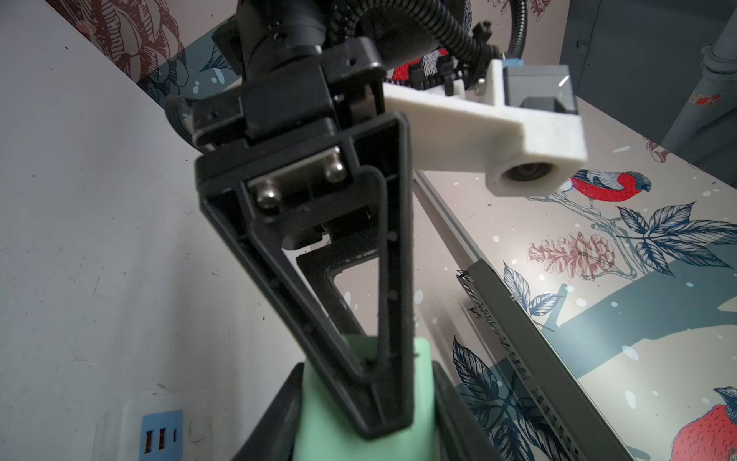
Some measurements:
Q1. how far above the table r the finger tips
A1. Around 228 millimeters

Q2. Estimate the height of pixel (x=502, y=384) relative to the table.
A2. Around 311 millimeters

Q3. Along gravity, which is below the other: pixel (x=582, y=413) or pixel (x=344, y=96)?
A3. Pixel (x=344, y=96)

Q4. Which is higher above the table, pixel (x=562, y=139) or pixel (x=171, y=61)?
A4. Pixel (x=562, y=139)

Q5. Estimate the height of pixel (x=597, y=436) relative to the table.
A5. Around 369 millimeters

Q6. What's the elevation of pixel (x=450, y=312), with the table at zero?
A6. Around 291 millimeters

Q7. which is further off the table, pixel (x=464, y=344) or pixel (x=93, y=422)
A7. Pixel (x=464, y=344)

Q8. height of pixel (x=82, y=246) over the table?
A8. Around 0 millimeters

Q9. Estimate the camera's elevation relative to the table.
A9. Around 261 millimeters

